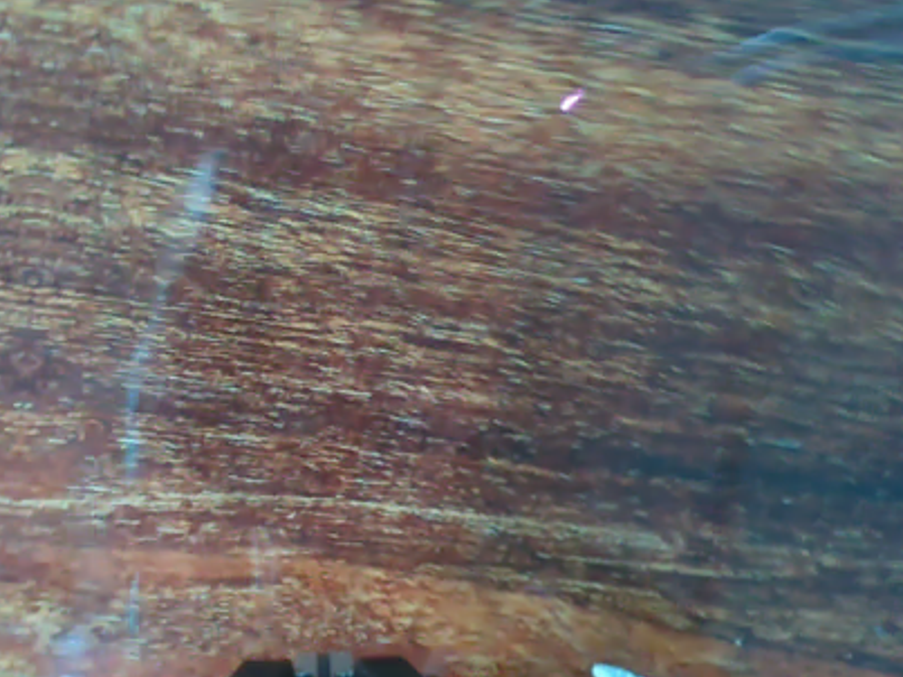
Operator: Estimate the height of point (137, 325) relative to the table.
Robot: 0 cm
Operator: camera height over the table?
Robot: 27 cm
